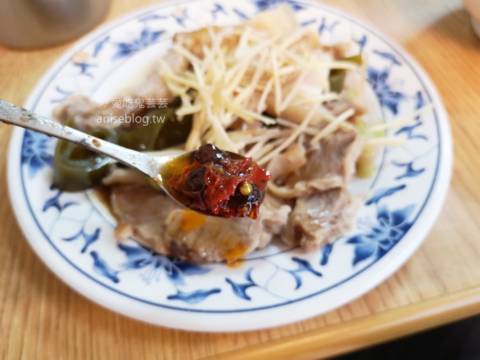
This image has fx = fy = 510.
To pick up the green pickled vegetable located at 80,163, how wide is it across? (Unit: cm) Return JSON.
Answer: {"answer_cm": 3.9}
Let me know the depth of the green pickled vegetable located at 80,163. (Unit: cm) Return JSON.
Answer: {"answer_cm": 24.2}
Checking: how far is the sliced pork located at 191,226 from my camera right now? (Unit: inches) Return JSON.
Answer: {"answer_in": 8.9}
